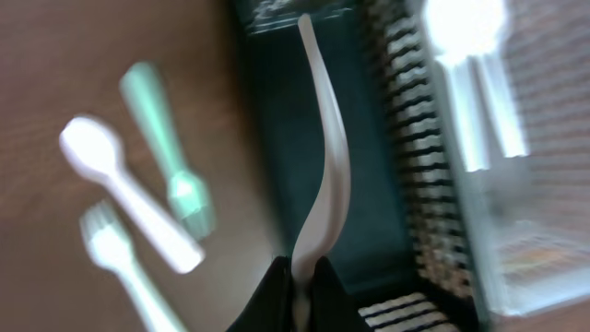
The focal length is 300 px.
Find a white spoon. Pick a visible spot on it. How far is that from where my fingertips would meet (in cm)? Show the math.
Where the fingertips would meet: at (293, 272), depth ≈ 9.5 cm
White spoon: at (88, 141), depth ≈ 25.7 cm
Forward = object depth - fingertip depth = 25.7 - 9.5 = 16.2 cm
Right of the fingertips ≈ -17.9 cm
Down from the fingertips ≈ -5.5 cm
Straight-line distance = sqrt(forward^2 + right^2 + down^2) = sqrt(16.2^2 + (-17.9)^2 + (-5.5)^2) = 24.8 cm
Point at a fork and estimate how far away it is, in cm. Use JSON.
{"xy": [107, 240], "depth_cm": 25.9}
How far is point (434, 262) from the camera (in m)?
0.250
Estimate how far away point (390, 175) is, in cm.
28.0
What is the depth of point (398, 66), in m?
0.240
